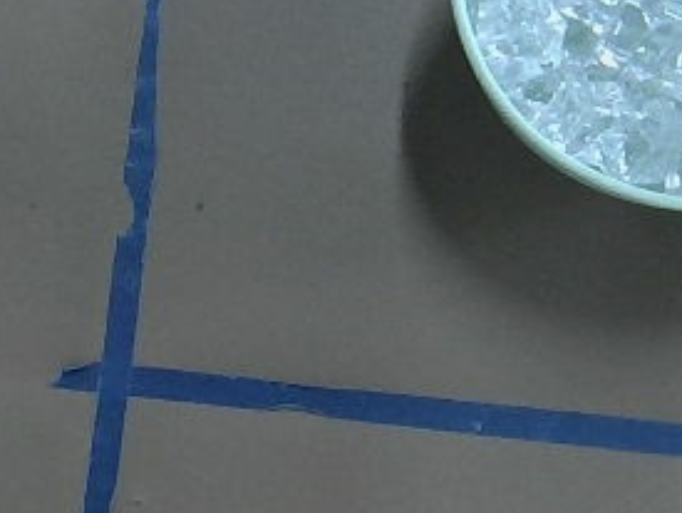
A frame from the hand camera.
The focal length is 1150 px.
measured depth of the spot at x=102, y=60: 369 mm.
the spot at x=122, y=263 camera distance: 359 mm.
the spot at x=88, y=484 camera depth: 349 mm.
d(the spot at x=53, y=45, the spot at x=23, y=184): 46 mm.
